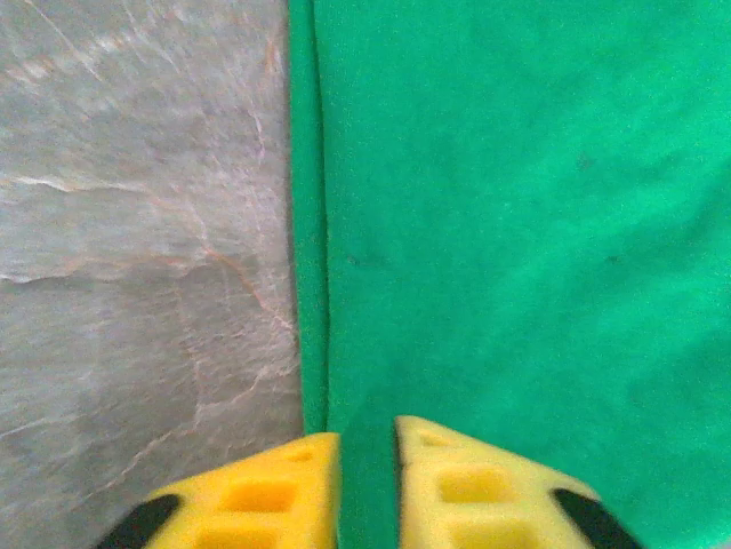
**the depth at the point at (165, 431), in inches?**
4.2 inches

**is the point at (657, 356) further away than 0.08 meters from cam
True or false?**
true

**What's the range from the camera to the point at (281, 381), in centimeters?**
11.6 centimeters

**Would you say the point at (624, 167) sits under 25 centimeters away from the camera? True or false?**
true

